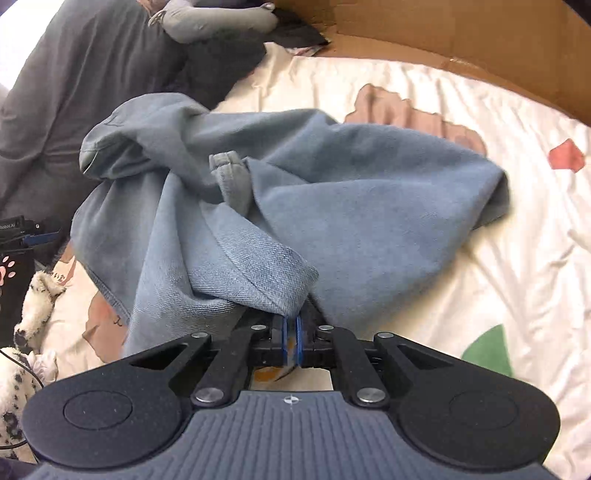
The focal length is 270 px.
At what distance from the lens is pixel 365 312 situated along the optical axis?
8.26 inches

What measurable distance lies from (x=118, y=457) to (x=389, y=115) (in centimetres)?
39.0

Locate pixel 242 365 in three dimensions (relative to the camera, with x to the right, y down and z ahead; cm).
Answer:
(-1.5, 3.1, 7.2)

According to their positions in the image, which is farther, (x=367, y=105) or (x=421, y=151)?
(x=367, y=105)

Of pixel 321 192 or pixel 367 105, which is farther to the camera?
pixel 367 105

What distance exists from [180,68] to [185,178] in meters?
0.399

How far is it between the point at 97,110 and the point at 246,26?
396 mm

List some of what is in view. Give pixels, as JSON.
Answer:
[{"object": "denim", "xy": [273, 281]}, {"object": "spotted white plush toy", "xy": [22, 332]}]

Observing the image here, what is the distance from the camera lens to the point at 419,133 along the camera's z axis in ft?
0.791

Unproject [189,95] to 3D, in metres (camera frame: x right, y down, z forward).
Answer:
(-0.206, -0.308, 0.441)

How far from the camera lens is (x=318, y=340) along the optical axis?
100 mm

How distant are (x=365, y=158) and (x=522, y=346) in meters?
0.240

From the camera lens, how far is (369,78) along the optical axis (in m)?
0.360

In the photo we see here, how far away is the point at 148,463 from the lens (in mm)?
32

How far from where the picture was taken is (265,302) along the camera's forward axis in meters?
0.128

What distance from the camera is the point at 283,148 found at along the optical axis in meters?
0.289

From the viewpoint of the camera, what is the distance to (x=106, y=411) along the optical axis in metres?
0.042

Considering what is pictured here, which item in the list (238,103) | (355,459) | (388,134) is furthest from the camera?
(238,103)
